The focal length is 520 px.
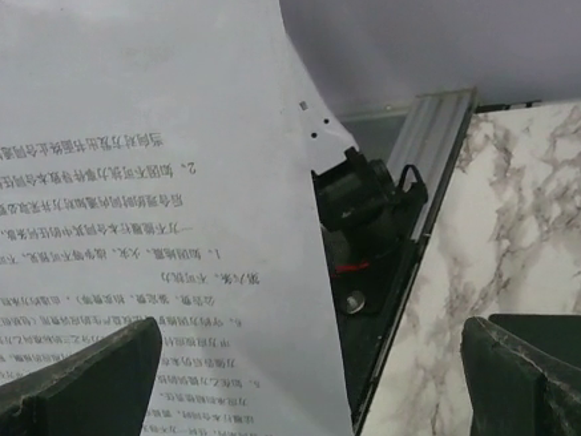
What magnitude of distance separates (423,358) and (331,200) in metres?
0.185

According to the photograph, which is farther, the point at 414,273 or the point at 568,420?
the point at 414,273

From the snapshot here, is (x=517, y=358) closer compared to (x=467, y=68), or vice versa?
(x=517, y=358)

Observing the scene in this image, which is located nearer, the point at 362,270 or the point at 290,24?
the point at 362,270

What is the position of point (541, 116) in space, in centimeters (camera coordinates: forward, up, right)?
(65.5, 13.1, 32.2)

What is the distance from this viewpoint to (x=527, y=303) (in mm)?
488

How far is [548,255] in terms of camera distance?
51.3cm

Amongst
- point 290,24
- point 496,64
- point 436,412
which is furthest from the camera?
point 290,24

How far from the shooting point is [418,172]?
26.12 inches

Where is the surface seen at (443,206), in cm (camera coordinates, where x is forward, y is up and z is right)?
(63.3, 1.4, 18.9)

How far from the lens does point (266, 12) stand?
138 millimetres

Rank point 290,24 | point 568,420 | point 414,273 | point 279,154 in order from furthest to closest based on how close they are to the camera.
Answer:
point 290,24 → point 414,273 → point 279,154 → point 568,420

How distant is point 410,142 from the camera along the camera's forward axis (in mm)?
744

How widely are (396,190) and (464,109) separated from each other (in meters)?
0.206

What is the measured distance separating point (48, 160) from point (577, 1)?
0.640 m

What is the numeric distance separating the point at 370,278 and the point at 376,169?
133mm

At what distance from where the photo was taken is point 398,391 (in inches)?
19.45

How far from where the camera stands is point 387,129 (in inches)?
31.49

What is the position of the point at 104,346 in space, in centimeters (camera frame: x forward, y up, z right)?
(11.9, -2.9, -4.2)

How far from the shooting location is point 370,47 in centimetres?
78.2

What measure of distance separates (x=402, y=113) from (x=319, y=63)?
0.155 m

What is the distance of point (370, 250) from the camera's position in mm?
604

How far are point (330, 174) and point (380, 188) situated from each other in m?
0.054
